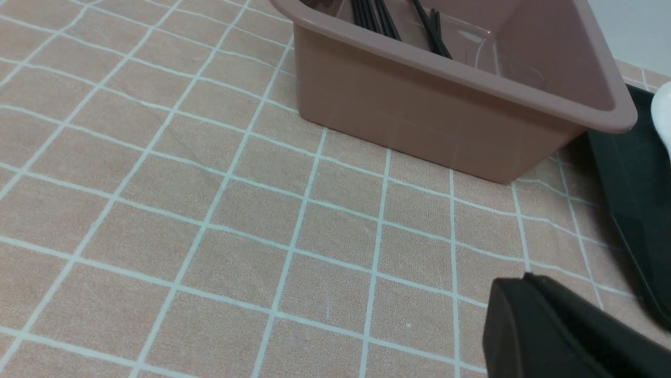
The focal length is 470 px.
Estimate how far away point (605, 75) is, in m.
0.312
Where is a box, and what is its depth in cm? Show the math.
Location: (419, 116)
Endpoints: (296, 91), (628, 91)
Size in the image = 628 − 296 = 332 px
Physical size ≈ 21.1 cm
Depth = focal length × physical size / size in the image = 470 × 21.1 / 332 = 29.9 cm
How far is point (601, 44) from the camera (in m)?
0.345
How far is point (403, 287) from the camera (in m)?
0.263
